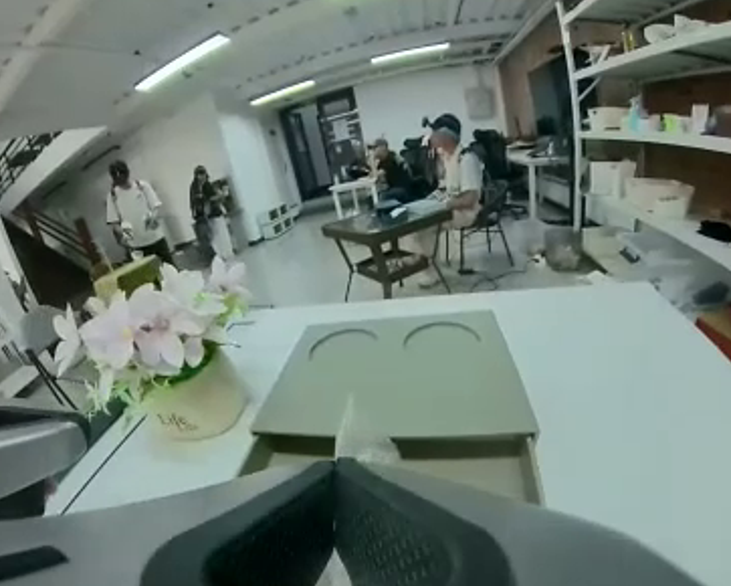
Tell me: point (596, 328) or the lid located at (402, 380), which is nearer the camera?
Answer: The lid located at (402, 380).
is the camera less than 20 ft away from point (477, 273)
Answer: yes
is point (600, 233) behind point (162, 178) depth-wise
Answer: no
